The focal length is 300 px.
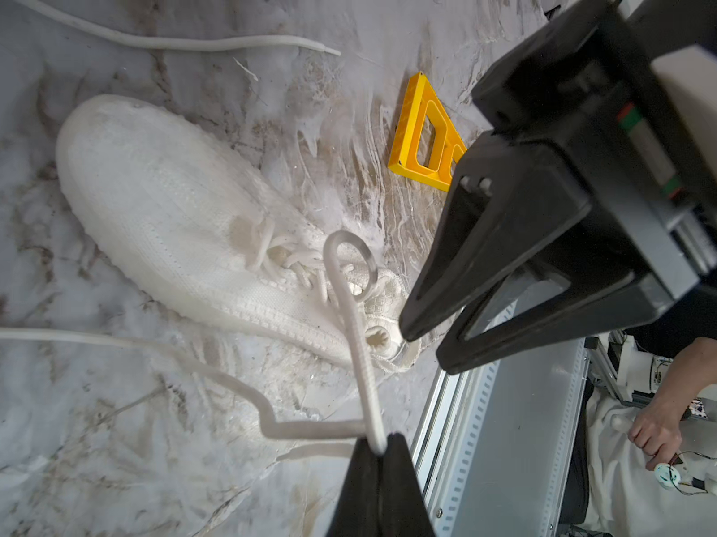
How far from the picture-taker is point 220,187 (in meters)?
0.17

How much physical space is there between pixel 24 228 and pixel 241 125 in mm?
122

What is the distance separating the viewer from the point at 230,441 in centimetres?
21.0

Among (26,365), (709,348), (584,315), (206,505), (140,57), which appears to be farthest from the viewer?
(709,348)

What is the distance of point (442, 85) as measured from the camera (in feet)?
1.12

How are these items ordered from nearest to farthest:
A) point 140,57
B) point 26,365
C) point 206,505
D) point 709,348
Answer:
point 26,365
point 140,57
point 206,505
point 709,348

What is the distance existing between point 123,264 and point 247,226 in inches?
2.38

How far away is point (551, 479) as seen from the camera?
0.58 metres

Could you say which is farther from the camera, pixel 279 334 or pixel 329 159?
pixel 329 159

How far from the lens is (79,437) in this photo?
6.54 inches

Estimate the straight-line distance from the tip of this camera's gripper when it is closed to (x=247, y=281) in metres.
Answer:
0.12

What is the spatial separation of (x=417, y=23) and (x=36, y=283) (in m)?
0.36

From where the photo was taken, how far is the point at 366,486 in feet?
0.23

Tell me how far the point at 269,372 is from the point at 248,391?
0.02 meters

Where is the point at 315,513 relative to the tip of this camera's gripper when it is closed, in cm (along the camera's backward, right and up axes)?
(-15.8, -4.3, -14.1)

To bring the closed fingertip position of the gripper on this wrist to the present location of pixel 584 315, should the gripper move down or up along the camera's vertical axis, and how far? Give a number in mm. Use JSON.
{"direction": "up", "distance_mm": 39}

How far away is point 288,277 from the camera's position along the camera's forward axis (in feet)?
0.60

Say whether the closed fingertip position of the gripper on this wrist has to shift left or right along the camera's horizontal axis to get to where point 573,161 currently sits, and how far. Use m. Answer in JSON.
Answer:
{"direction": "right", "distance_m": 0.048}

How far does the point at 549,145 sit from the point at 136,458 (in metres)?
0.25

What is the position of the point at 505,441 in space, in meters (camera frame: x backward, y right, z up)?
(-0.452, 0.233, -0.257)

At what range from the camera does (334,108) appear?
256mm

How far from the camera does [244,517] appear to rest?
0.712 ft

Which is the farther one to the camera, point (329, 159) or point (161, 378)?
point (329, 159)

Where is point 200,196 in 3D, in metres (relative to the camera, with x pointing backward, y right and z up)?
(-0.169, -0.084, 0.036)

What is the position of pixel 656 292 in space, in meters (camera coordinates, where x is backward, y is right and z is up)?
(-0.086, 0.093, -0.007)

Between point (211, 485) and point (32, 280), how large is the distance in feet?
0.49

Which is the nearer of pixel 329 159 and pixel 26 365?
pixel 26 365
